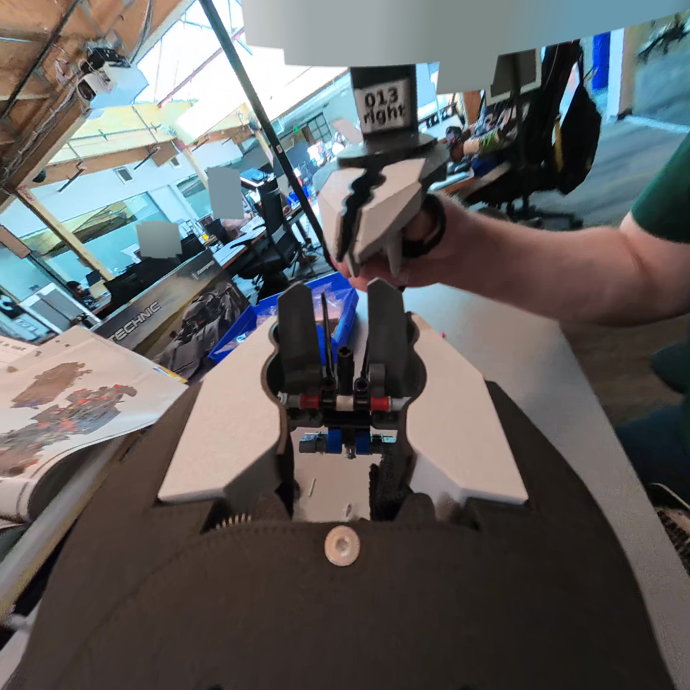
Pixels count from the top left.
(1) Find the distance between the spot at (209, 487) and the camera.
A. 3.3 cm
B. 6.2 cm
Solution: B
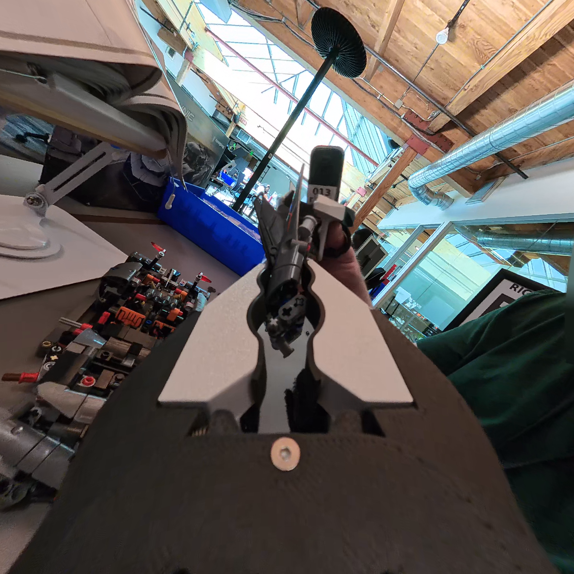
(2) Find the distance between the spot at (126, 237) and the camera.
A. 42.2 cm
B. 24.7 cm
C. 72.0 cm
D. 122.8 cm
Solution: A
